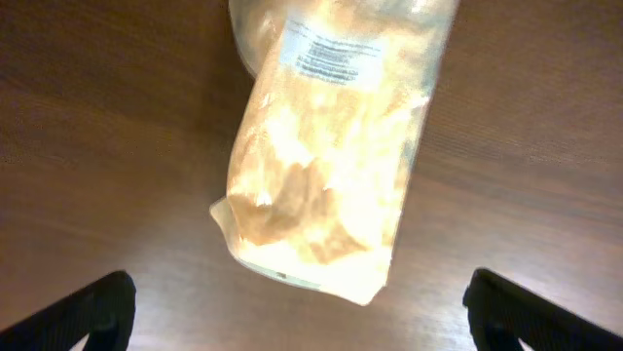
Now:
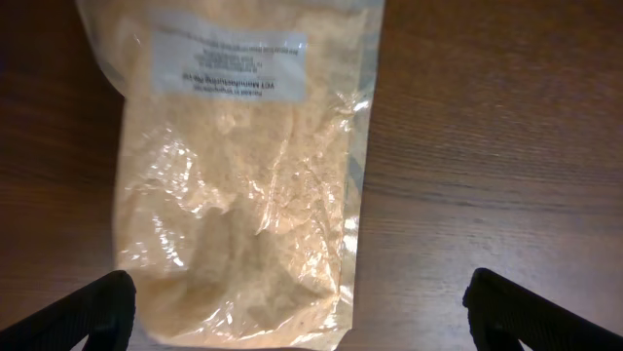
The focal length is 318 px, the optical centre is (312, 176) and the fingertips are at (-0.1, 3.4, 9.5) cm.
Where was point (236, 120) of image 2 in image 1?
[324, 99]
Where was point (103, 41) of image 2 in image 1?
[247, 30]
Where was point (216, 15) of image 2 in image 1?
[328, 18]
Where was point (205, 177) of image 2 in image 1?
[297, 138]
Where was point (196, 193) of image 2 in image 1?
[289, 147]
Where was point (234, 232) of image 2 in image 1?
[310, 183]
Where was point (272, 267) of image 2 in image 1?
[332, 217]
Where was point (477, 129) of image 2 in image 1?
[515, 134]
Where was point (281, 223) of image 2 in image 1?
[345, 183]
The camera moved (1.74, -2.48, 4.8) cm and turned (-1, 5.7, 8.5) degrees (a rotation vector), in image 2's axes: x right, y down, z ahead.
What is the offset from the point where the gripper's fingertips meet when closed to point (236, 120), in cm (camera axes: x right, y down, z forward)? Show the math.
Match in image 1: (324, 99)
Lens distortion: small
With the camera's turn undone = (324, 99) rotated by (1, -5.7, -8.5) degrees = (280, 94)
Disparity in x = 280 - 236 = 44 px
Pixels from centre = 280 - 312 = -32 px
Depth = (focal length · move right - pixels from centre · move ahead) / disparity = (318 · 1.74 - (-32) · 4.8) / 44 = (553.32 - (-153.6)) / 44 = 706.92 / 44 = 16.1 cm
Right of the camera = (x - centre x) · depth / focal length = (236 - 312) · 16.1 / 318 = -3.8 cm
Down from the camera = (y - centre y) · depth / focal length = (120 - 176) · 16.1 / 318 = -2.8 cm
From the fingertips = (right, down, depth) - fingertips = (-3.8, -2.8, 16.1) - (-0.1, 3.4, 9.5) = (-3.7, -6.2, 6.6) cm
Between the fingers? no
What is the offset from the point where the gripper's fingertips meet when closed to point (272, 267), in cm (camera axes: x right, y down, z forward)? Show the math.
Match in image 1: (332, 217)
Lens distortion: small
With the camera's turn undone = (332, 217) rotated by (1, -5.7, -8.5) degrees = (306, 210)
Disparity in y = 210 - 267 = -57 px
Pixels from centre = 210 - 176 = 34 px
Depth = (focal length · move down - pixels from centre · move ahead) / disparity = (318 · (-2.48) - 34 · 4.8) / (-57) = (-788.64 - 163.2) / (-57) = -951.84 / (-57) = 16.7 cm
Right of the camera = (x - centre x) · depth / focal length = (272 - 312) · 16.7 / 318 = -2.1 cm
Down from the camera = (y - centre y) · depth / focal length = (267 - 176) · 16.7 / 318 = 4.8 cm
From the fingertips = (right, down, depth) - fingertips = (-2.1, 4.8, 16.7) - (-0.1, 3.4, 9.5) = (-2.0, 1.4, 7.2) cm
Between the fingers? no
